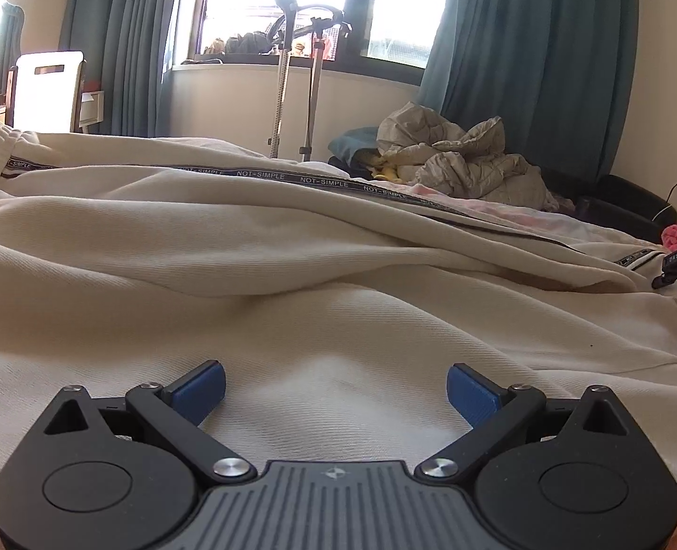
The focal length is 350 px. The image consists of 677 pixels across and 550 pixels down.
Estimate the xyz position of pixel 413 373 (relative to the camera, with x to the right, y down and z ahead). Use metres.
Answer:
(0.036, 0.047, 0.165)

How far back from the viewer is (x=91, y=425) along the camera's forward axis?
0.212 ft

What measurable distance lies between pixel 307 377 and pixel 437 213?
0.666ft

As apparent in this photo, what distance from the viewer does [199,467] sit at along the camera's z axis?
2.38 inches

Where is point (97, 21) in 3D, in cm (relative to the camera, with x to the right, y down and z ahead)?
(-118.7, -126.0, 109.3)

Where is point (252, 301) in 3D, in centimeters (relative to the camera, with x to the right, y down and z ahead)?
(-4.8, 1.5, 19.6)

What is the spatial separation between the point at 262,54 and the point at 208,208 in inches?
65.49

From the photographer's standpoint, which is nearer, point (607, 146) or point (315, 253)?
point (315, 253)

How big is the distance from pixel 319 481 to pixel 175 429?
38mm

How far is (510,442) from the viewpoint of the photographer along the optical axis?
7.1cm

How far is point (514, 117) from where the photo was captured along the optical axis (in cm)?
144.5

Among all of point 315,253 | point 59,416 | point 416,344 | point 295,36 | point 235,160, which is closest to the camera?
point 59,416

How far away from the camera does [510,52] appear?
1.286 metres

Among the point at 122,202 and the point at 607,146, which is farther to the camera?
the point at 607,146

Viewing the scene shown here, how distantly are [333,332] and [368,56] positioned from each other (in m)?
1.711

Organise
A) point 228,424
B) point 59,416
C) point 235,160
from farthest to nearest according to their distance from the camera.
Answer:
point 235,160 → point 228,424 → point 59,416

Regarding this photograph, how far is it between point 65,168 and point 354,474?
31.9 cm

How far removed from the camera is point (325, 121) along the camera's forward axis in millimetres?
1533

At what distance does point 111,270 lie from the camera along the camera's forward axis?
6.09 inches

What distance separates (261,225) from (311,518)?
189 millimetres

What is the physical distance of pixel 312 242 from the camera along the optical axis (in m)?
0.225

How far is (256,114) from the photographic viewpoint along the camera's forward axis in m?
1.483

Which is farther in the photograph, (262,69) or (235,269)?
(262,69)
